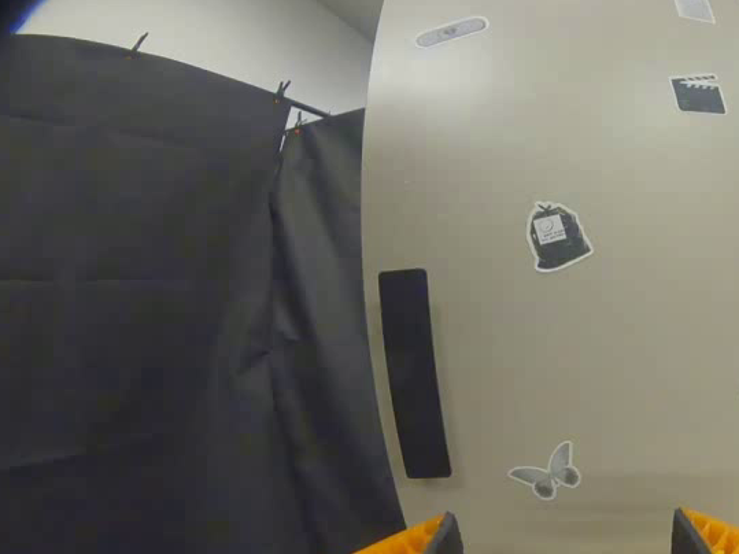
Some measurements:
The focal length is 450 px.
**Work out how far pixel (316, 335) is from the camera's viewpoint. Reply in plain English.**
Roughly 1042 mm from the viewpoint.

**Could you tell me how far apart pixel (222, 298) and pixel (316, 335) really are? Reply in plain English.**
Roughly 259 mm in a straight line.

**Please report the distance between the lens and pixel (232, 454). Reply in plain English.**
Estimated at 970 mm.

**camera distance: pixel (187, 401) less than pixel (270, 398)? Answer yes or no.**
Yes

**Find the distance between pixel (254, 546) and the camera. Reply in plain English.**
The depth is 901 mm.

